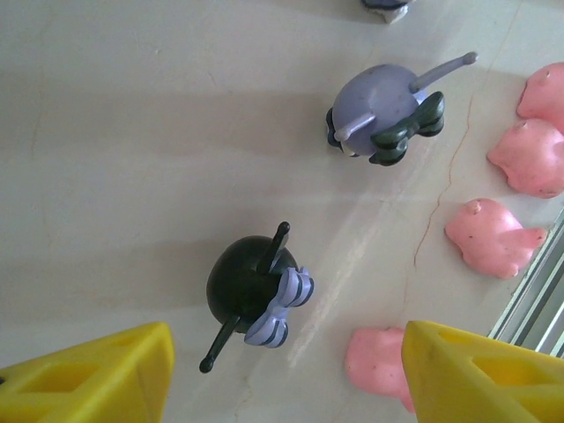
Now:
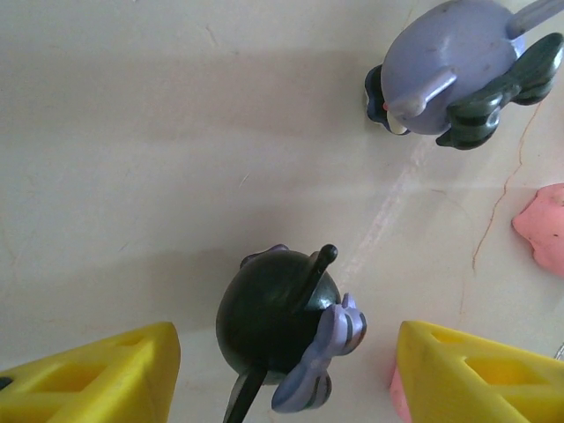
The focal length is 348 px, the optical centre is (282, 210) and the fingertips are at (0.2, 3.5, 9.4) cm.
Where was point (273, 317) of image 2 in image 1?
[248, 278]
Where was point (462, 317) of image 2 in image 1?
[406, 306]
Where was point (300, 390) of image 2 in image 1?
[264, 327]
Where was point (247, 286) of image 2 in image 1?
[229, 258]
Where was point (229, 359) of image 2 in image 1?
[215, 311]
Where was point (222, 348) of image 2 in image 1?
[212, 303]
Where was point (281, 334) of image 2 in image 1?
[253, 290]
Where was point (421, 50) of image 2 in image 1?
[355, 98]
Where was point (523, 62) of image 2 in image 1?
[420, 108]
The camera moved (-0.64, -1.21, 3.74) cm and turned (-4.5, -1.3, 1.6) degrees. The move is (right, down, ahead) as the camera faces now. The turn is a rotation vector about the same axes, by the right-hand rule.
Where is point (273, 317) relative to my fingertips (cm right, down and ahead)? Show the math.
Same point in image 1: (248, 278)
Lens distortion: small
Without the rotation = (248, 278) rotated by (4.5, 1.3, -1.6) degrees = (258, 251)
Shift in y = 251 − 317 = -66 px
Pixels from centre = 251 − 210 = 41 px
Depth = (focal length × move down − pixels from centre × move ahead) / shift = (348 × (-1.21) − 41 × 3.74) / (-66) = (-421.08 − 153.34) / (-66) = -574.42 / (-66) = 8.7 cm
Right of the camera = (x − centre x) × depth / focal length = (273 − 282) × 8.7 / 348 = -0.2 cm
Down from the camera = (y − centre y) × depth / focal length = (317 − 210) × 8.7 / 348 = 2.7 cm
Offset = (right, down, depth) − fingertips = (-0.2, 2.7, 8.7) − (0.2, 3.5, 9.4) = (-0.4, -0.8, -0.7) cm
If I closed now, would that point be between the fingertips? maybe
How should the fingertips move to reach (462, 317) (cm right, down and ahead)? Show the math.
Same point in image 1: (406, 306)
Lens distortion: small
Without the rotation = (406, 306) rotated by (4.5, 1.3, -1.6) degrees = (415, 274)
Shift in x = 415 − 462 = -47 px
Pixels from centre = 415 − 282 = 133 px
Depth = (focal length × move right − pixels from centre × move ahead) / shift = (348 × (-0.64) − 133 × 3.74) / (-47) = (-222.72 − 497.42) / (-47) = -720.14 / (-47) = 15.3 cm
Right of the camera = (x − centre x) × depth / focal length = (462 − 282) × 15.3 / 348 = 7.9 cm
Down from the camera = (y − centre y) × depth / focal length = (317 − 210) × 15.3 / 348 = 4.7 cm
Offset = (right, down, depth) − fingertips = (7.9, 4.7, 15.3) − (0.2, 3.5, 9.4) = (7.7, 1.2, 5.9) cm
If I closed now, would that point be between the fingertips? no
